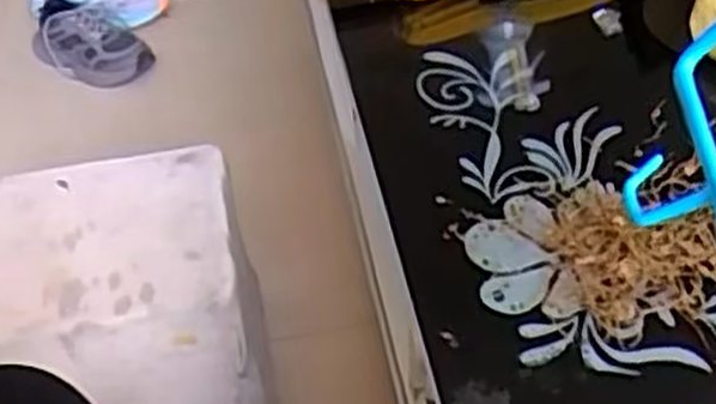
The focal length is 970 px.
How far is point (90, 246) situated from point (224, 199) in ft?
0.486

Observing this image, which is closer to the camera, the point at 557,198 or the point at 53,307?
the point at 557,198

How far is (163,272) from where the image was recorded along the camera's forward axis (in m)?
0.944

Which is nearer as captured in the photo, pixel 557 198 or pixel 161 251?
pixel 557 198

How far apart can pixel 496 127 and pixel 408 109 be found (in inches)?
2.64

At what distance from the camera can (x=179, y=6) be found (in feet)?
6.068

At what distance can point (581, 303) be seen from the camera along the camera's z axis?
0.547 m

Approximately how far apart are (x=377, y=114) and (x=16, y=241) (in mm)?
502

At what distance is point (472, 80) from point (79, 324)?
1.443 ft

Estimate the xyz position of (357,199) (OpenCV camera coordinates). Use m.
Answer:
(-0.001, -0.002, 1.290)

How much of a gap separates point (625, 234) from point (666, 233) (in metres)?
0.023

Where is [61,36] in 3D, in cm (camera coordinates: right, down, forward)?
(-52.3, -29.0, 172.6)

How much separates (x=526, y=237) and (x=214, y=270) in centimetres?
42.1

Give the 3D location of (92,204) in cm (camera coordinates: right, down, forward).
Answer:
(-29.5, 0.3, 108.0)

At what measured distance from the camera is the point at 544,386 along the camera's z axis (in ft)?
1.682

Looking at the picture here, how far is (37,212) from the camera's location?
1.059 meters

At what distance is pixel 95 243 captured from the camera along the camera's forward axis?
1.012 meters

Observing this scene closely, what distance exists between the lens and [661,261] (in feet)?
1.828

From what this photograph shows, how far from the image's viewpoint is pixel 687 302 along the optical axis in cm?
53.5

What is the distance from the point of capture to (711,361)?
19.93 inches
